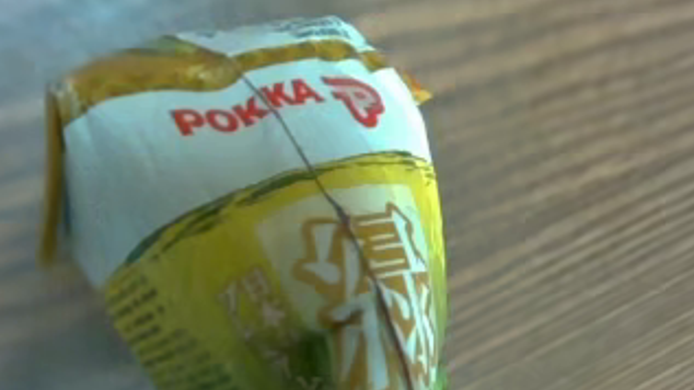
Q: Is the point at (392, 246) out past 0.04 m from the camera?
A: Yes.
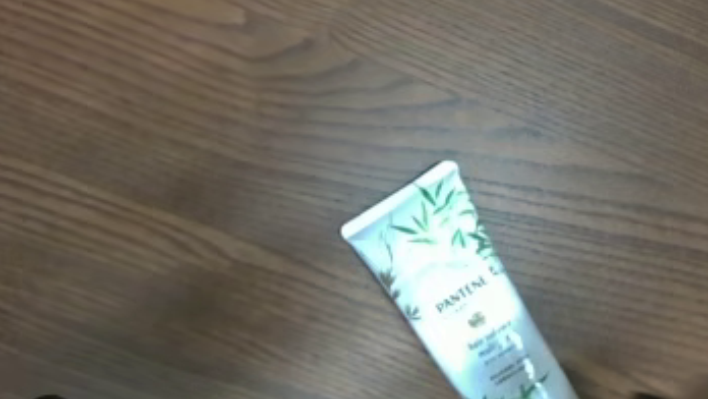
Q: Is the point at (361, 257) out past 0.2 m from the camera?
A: Yes.
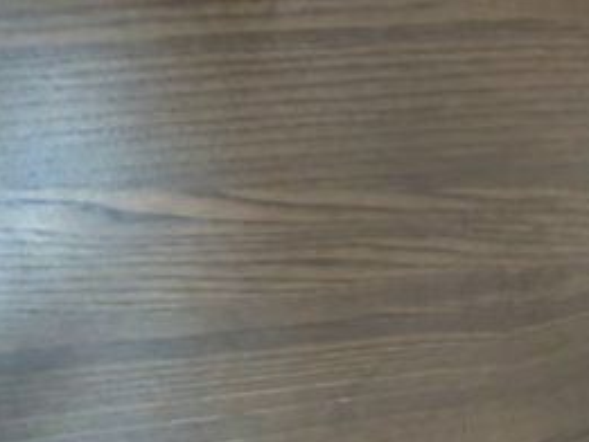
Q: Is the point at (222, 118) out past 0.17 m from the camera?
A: Yes.
